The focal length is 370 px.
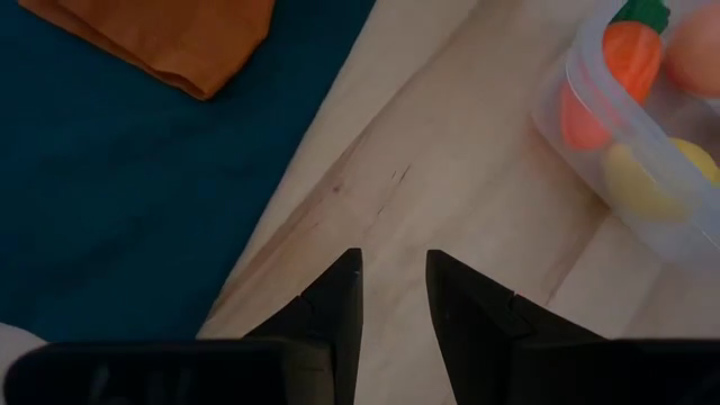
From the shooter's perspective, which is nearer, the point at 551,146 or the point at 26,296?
the point at 26,296

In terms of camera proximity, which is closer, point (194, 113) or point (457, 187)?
point (194, 113)

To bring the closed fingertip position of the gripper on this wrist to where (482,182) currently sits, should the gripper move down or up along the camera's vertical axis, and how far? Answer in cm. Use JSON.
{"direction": "up", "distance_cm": 3.2}

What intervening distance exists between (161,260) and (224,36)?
11.1 centimetres

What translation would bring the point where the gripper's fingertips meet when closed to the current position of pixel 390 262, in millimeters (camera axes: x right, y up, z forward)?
(5, -10, 79)

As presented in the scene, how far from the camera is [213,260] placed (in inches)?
6.74

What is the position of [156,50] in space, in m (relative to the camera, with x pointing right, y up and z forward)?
(-0.097, 0.074, 0.171)

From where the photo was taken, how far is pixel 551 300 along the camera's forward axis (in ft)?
0.661

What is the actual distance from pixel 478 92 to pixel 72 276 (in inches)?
8.75

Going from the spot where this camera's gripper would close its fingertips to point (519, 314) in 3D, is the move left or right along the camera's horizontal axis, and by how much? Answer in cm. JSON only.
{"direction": "right", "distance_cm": 1.8}

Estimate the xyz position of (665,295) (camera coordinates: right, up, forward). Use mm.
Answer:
(181, -53, 215)

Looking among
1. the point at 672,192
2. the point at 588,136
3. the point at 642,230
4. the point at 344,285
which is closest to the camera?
the point at 344,285

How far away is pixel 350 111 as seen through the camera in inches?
7.60

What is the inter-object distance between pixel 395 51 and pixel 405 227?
0.098 meters

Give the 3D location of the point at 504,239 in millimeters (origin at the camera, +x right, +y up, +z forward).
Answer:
(78, -18, 200)

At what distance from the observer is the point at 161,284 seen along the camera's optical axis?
166 mm

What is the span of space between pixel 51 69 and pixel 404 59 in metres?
0.172

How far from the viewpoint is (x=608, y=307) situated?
0.207 meters

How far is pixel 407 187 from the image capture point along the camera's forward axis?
194mm

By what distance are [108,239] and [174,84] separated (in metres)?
0.078

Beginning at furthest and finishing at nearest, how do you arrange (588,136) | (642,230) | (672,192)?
(642,230), (588,136), (672,192)

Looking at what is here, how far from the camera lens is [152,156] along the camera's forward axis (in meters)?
0.170

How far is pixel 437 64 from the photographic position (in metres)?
0.205

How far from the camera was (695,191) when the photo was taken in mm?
149

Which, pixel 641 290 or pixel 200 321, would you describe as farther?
pixel 641 290

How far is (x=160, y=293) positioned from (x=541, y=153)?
21.3 cm

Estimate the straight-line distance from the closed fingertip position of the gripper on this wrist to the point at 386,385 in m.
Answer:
0.101
